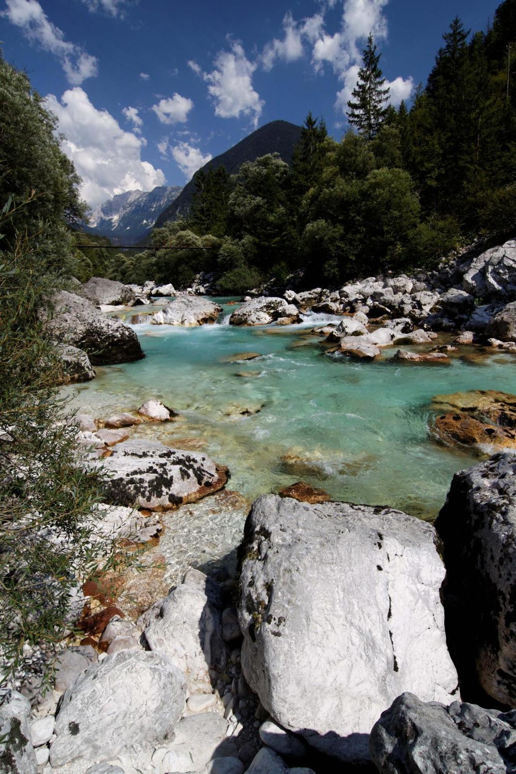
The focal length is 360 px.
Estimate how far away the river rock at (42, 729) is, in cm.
236.7
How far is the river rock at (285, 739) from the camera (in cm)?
228.7
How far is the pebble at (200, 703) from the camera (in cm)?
277.9
